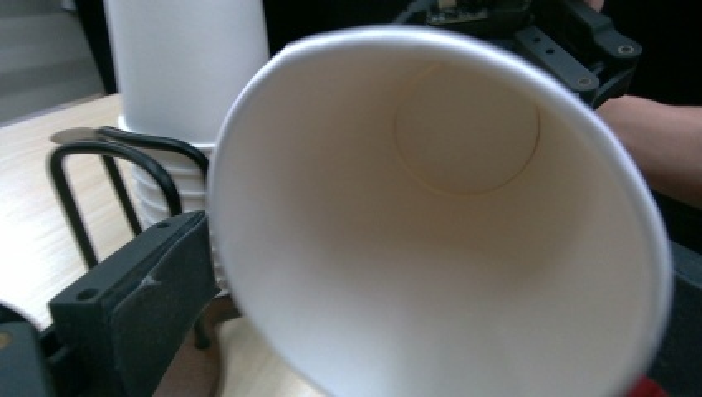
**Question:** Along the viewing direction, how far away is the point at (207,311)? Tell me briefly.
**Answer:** About 9.2 inches from the camera.

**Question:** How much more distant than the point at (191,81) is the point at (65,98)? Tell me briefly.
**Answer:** Roughly 52.1 inches.

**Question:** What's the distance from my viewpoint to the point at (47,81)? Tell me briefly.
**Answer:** Roughly 56.0 inches.

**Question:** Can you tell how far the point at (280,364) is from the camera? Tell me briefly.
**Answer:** It's 8.7 inches away.

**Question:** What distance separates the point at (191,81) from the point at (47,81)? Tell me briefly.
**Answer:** Approximately 68.6 inches.

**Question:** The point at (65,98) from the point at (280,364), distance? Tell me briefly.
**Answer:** roughly 70.7 inches

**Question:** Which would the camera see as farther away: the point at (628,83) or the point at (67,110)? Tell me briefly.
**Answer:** I'd go with the point at (67,110).

